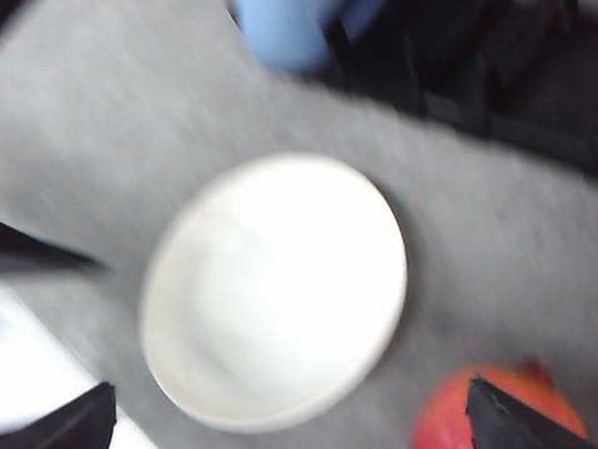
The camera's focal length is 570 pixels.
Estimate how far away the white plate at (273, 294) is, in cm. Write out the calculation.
Real span ≈ 20.2 cm
Opposite edges: (170, 397), (376, 190)
Apparent span = sqrt((376 - 170)^2 + (397 - 190)^2) = 292 px
Distance = focal length * real span / apparent span = 570 * 20.2 / 292 = 39.4 cm
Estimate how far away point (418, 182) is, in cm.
40.6
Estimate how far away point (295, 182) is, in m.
0.434
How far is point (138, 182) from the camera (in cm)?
53.6
